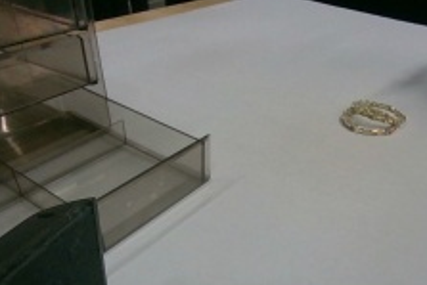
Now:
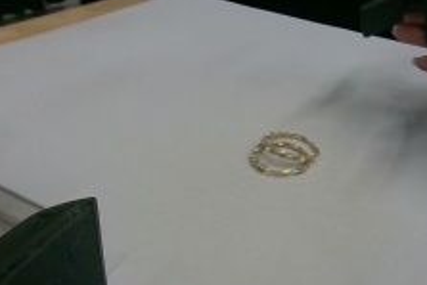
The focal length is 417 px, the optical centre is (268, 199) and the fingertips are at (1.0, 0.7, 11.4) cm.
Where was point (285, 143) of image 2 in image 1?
[373, 109]
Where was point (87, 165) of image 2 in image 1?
[197, 113]
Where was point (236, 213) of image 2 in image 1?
[330, 158]
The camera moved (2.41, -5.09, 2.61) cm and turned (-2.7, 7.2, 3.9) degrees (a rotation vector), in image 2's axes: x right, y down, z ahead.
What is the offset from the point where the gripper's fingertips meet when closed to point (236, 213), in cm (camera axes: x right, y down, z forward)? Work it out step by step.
In image 1: (330, 158)
Lens distortion: small
Corrected for the turn = (330, 158) rotated by (2.7, -7.2, -3.9) degrees = (274, 136)
Shift in y = 136 - 213 = -77 px
Pixels from centre = 136 - 199 = -63 px
Depth = (focal length · move down - pixels from centre · move ahead) / shift = (417 · (-5.09) - (-63) · 2.61) / (-77) = (-2122.53 - (-164.43)) / (-77) = -1958.1 / (-77) = 25.4 cm
Right of the camera = (x - centre x) · depth / focal length = (236 - 268) · 25.4 / 417 = -1.9 cm
Down from the camera = (y - centre y) · depth / focal length = (213 - 199) · 25.4 / 417 = 0.9 cm
Offset = (right, down, depth) - fingertips = (-1.9, 0.9, 25.4) - (1.0, 0.7, 11.4) = (-2.9, 0.2, 14.0) cm
Between the fingers? no
